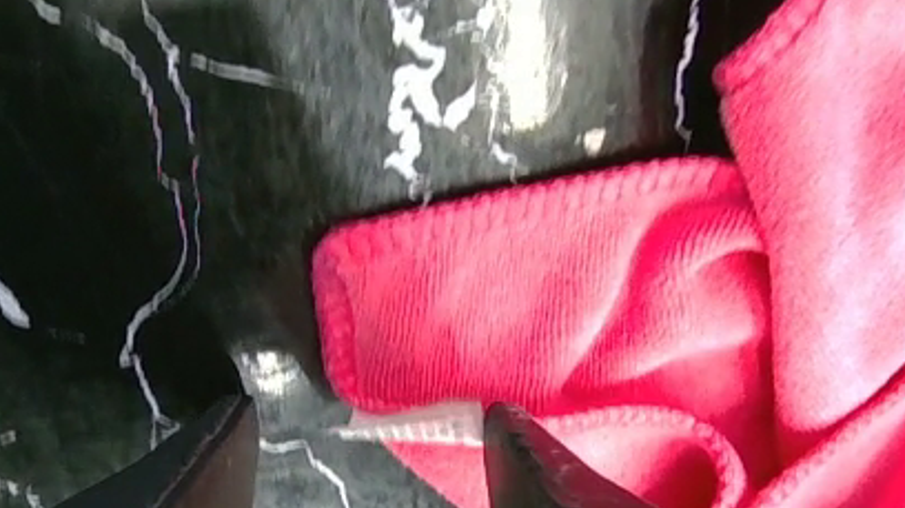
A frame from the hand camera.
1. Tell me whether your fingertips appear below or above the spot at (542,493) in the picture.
above
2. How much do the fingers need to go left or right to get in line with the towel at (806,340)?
0.084m to the right
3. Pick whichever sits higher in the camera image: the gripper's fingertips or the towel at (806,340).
the towel at (806,340)
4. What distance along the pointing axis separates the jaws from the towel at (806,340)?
~0.022m
